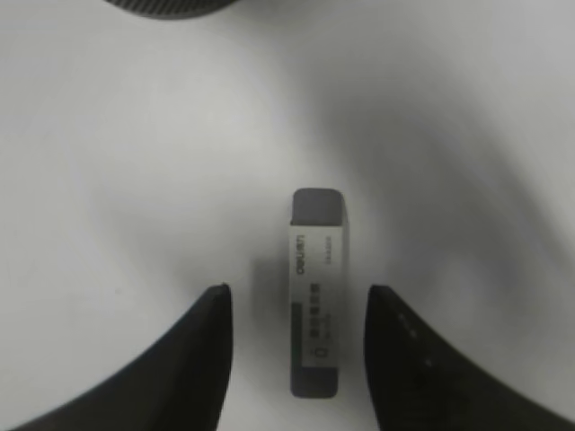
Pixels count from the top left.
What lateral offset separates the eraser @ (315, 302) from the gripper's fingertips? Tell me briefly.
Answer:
About 0.005 metres to the right, I think.
